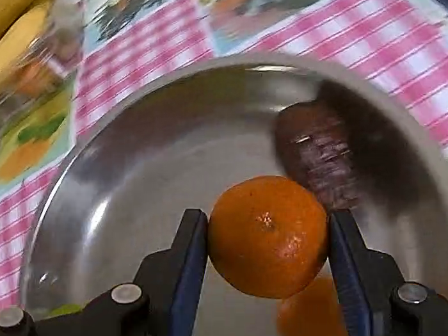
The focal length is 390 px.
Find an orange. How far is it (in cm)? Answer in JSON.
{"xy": [267, 226], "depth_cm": 11.0}
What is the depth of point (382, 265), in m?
0.092
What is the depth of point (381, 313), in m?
0.074
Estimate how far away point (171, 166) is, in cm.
23.0
